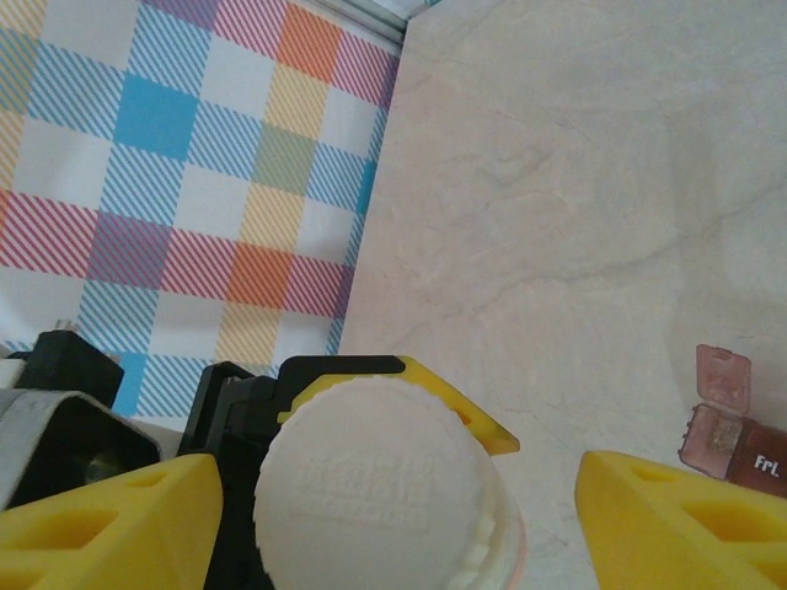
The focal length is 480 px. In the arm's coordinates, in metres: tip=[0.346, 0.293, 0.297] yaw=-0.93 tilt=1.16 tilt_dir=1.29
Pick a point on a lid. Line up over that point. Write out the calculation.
Lid: at (722, 369)
Spot straight below the gripper: (395, 478)
Error right in the image: about -0.028 m (measured parallel to the ground, though from here the point appears right of the landing spot)
Error up in the image: about 0.056 m
Image right, in the arm's axes = (cos(yaw), sin(yaw)) = (cos(-0.93), sin(-0.93)) = (0.598, -0.802)
Image up, in the arm's axes = (-sin(yaw), cos(yaw)) = (0.802, 0.598)
Move = error right * image right + error up * image up = -0.028 * (0.598, -0.802) + 0.056 * (0.802, 0.598) = (0.028, 0.056) m
New position = tip + move = (0.346, 0.293) + (0.028, 0.056) = (0.374, 0.349) m
Distance to move = sqrt(0.028^2 + 0.056^2) = 0.063 m
Lined up before the move (within 0.02 m)? 0.063 >= 0.02, so no
